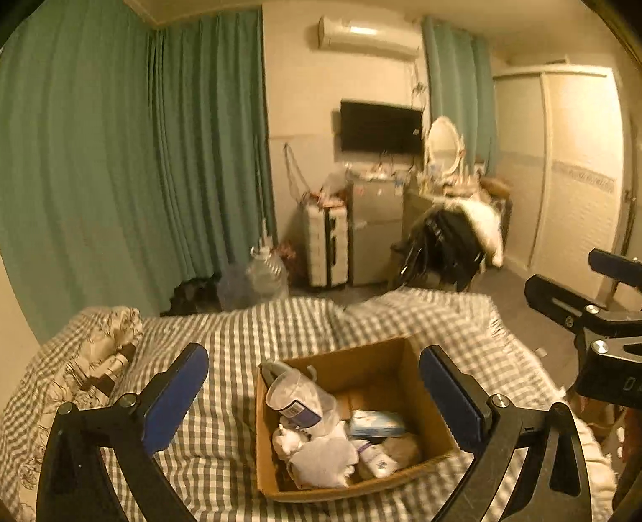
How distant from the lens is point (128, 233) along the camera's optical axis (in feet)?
4.030

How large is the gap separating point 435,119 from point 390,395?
2332 mm

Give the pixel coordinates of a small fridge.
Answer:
(376, 229)

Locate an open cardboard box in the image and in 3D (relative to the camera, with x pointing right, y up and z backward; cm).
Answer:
[374, 363], at (8.1, -15.3, -35.9)

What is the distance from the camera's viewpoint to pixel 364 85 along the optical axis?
1753mm

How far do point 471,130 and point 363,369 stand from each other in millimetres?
2525

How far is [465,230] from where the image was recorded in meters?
1.076

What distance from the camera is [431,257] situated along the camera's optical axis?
3.963 ft

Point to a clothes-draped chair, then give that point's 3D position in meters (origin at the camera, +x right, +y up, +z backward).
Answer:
(453, 237), at (0.630, 0.114, -1.107)

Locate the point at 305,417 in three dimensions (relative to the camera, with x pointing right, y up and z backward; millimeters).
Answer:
(-17, -190, -271)

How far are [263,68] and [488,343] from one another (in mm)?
2211

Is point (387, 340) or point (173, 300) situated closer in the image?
point (387, 340)

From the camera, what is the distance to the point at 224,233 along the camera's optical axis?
2.084m

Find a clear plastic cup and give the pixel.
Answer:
[296,394]

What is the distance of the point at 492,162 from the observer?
2.092m

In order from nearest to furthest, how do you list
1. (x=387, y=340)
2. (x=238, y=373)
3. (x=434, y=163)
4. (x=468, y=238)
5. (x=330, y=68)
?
(x=387, y=340), (x=238, y=373), (x=468, y=238), (x=330, y=68), (x=434, y=163)

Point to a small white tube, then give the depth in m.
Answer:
[378,459], 0.254 m

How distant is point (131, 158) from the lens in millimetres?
1245

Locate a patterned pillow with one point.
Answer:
(93, 355)

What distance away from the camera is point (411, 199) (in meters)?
2.005

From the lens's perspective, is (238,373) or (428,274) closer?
(238,373)

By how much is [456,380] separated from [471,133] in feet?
8.692

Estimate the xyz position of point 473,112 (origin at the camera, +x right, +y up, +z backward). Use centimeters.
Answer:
(146.3, 143.6, -184.4)
